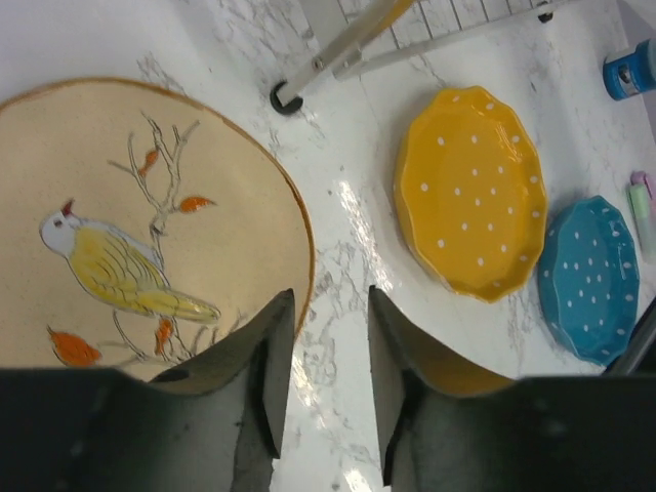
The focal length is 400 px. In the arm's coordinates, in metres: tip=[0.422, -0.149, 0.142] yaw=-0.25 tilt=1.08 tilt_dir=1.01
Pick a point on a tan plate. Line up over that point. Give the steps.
Tan plate: pixel (123, 226)
Going straight down, the gripper lands at: (238, 296)
Gap right in the picture ≈ -0.067 m
Gap up in the picture ≈ 0.039 m
Picture right, in the arm's axes = (cos(yaw), sin(yaw)) = (cos(-0.25), sin(-0.25)) = (0.969, -0.247)
Picture up, in the arm's axes = (-sin(yaw), cos(yaw)) = (0.247, 0.969)
Move = gap right · picture right + gap up · picture up = -0.067 · (0.969, -0.247) + 0.039 · (0.247, 0.969) = (-0.055, 0.054) m
New position = tip + move = (0.422, -0.149) + (-0.055, 0.054) = (0.367, -0.095) m
Length of the move = √((-0.055)² + 0.054²) = 0.077 m
Lined up before moving (within 0.02 m)? 0.077 ≥ 0.02, so no
